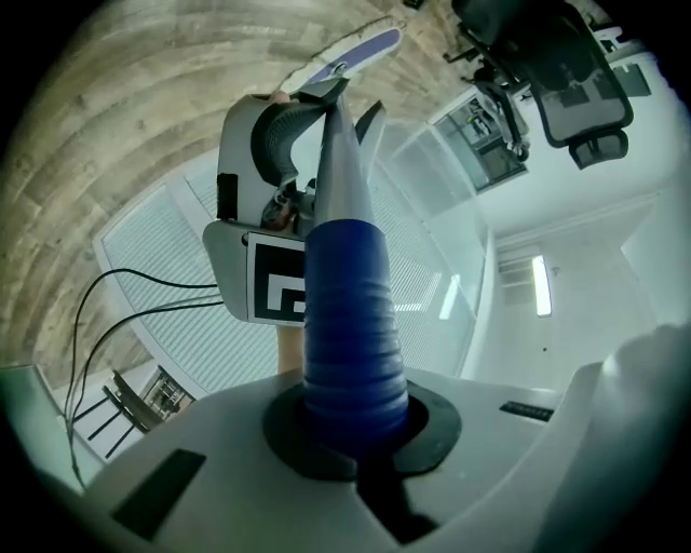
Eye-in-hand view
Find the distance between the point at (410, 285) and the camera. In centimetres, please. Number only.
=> 110.8
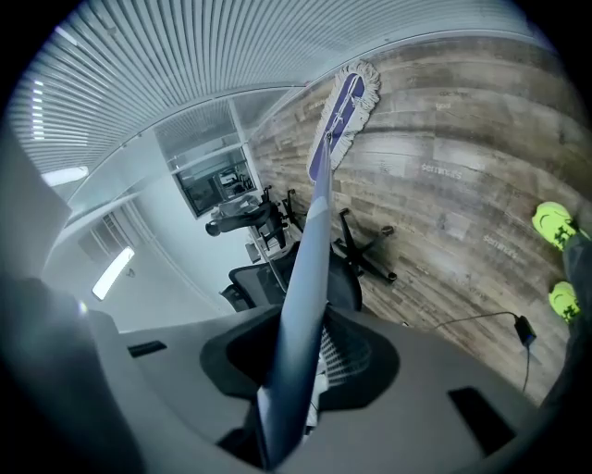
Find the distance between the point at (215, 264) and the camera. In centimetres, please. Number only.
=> 362.5
